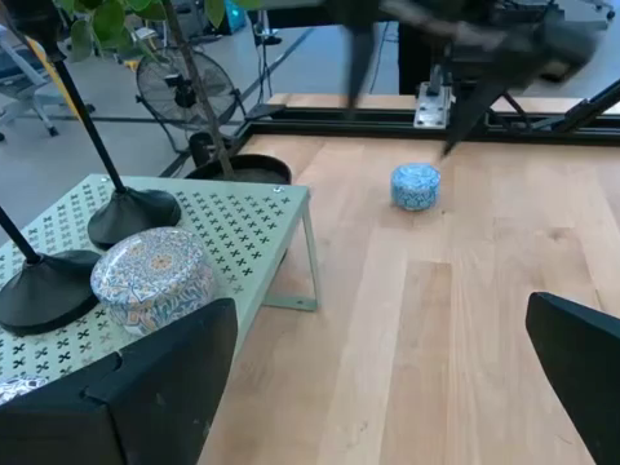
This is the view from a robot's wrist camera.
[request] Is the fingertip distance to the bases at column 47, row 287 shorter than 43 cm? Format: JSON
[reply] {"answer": true}
